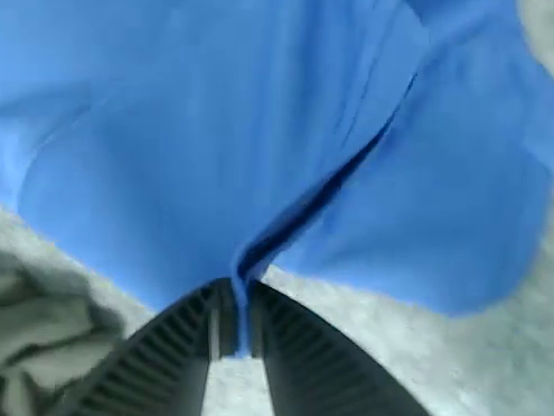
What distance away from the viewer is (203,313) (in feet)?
0.38

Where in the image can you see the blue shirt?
[249,118]

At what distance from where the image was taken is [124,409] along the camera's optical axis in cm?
8.6

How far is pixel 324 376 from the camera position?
0.310ft

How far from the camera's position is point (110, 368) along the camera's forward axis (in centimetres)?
9.5

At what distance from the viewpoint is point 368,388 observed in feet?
0.30

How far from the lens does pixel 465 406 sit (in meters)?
0.23

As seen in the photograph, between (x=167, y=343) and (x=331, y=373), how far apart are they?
0.111 feet

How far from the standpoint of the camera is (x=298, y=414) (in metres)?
0.09

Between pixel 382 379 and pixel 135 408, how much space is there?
4.3 centimetres

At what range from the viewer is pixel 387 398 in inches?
3.46

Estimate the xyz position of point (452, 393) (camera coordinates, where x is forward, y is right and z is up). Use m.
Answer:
(0.227, 0.077, -0.081)

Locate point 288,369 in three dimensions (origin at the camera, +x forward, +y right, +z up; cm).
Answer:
(9.8, 0.2, -3.1)

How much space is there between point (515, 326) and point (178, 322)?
0.17 meters
